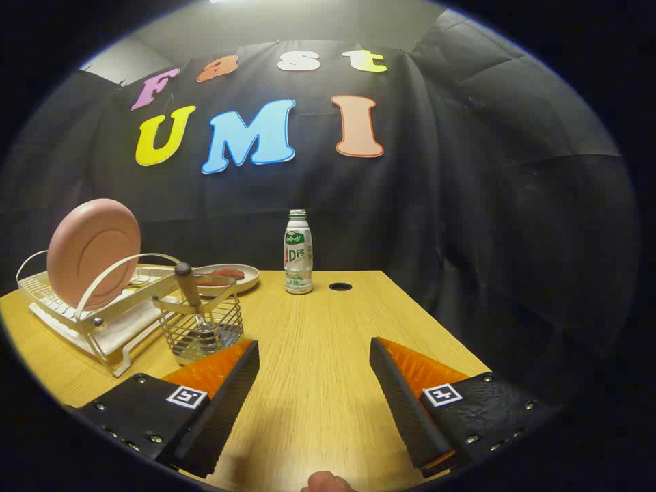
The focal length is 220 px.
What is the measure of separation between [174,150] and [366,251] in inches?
32.72

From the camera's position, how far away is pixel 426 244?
0.71m

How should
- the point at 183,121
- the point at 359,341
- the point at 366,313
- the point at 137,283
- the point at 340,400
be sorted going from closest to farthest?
the point at 340,400 → the point at 359,341 → the point at 366,313 → the point at 137,283 → the point at 183,121

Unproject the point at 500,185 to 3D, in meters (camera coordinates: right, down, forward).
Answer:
(0.482, -0.198, 0.463)

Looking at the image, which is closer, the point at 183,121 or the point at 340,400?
the point at 340,400

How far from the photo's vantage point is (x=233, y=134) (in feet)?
2.08

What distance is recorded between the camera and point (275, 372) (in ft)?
0.62

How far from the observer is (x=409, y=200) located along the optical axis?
2.262 feet

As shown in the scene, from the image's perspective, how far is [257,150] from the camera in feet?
2.08

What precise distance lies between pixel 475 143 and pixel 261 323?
0.79 metres

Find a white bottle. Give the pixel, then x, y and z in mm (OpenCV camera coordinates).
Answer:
[298, 253], at (-59, 16, 440)

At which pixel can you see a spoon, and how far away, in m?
(188, 283), 0.160 m

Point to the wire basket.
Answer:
(201, 328)

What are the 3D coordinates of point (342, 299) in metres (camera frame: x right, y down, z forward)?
(0.028, 0.118, 0.420)

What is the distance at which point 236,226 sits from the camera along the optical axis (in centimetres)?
66.0

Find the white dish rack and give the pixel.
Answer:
[98,321]

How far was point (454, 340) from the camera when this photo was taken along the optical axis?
0.24 metres

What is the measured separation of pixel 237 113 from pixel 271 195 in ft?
1.36

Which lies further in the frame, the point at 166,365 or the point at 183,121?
the point at 183,121

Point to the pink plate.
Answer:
(93, 253)

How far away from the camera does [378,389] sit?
0.16m

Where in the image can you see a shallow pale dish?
(242, 277)

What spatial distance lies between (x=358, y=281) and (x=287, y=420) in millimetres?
445
